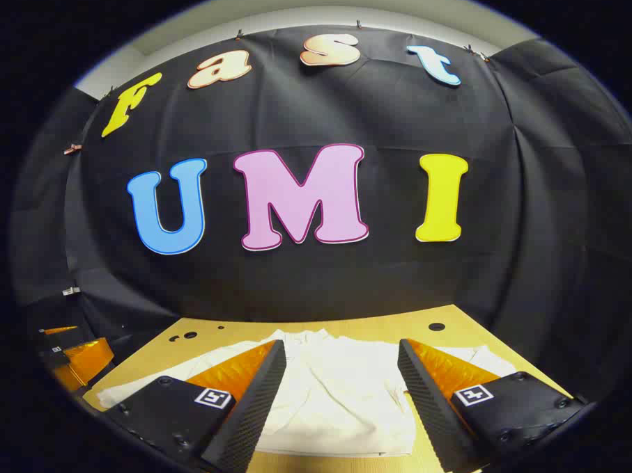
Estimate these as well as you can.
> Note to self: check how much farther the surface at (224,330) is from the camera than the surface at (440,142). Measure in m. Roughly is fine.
0.12
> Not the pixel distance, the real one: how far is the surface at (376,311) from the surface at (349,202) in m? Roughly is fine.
0.43
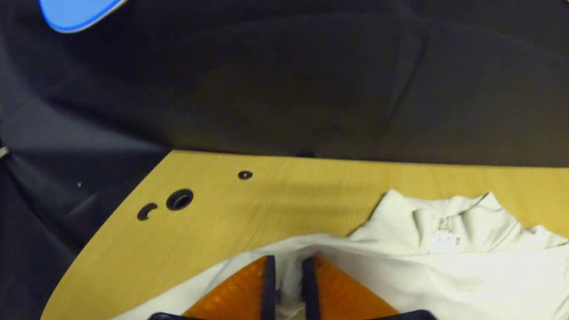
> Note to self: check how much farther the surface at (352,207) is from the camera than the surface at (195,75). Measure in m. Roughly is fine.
0.05
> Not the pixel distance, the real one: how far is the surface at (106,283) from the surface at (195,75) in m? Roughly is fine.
0.36
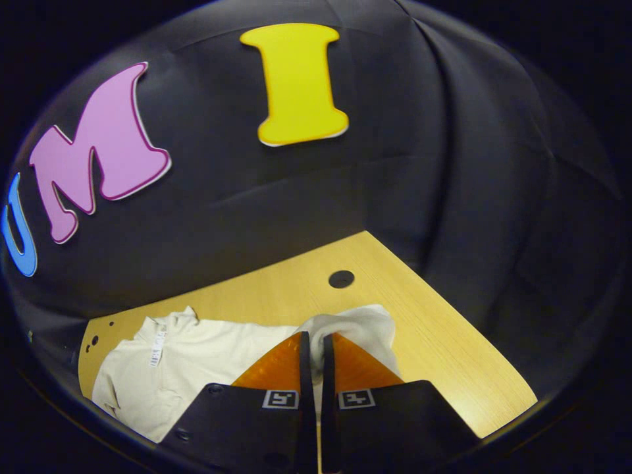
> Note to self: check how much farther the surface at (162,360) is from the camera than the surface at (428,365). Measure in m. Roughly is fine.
0.05
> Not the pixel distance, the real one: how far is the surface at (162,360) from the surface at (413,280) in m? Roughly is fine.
0.54
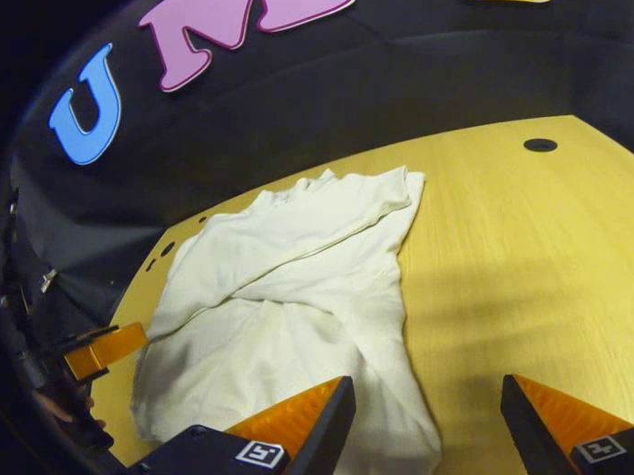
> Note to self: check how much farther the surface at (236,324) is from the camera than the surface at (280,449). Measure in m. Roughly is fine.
0.27
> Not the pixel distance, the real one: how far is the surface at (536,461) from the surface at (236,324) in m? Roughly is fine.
0.34
